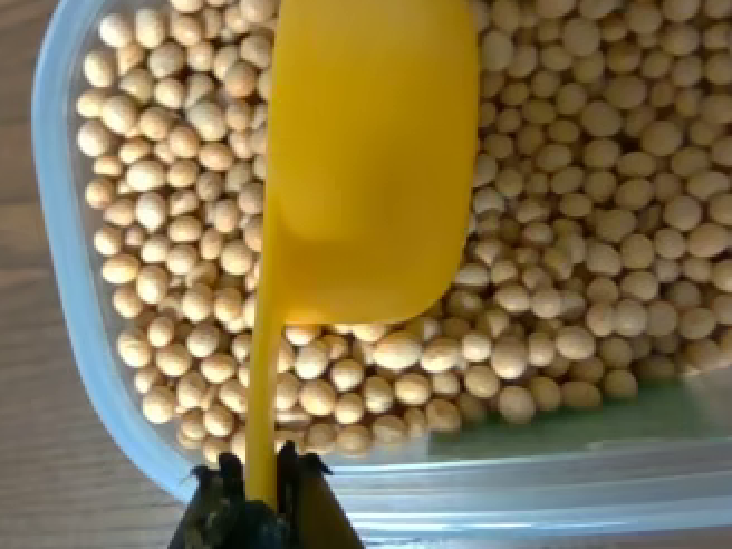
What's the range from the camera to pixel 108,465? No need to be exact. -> 0.22 m
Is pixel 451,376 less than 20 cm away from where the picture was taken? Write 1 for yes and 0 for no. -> 1
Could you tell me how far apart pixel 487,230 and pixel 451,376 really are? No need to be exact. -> 0.03 m
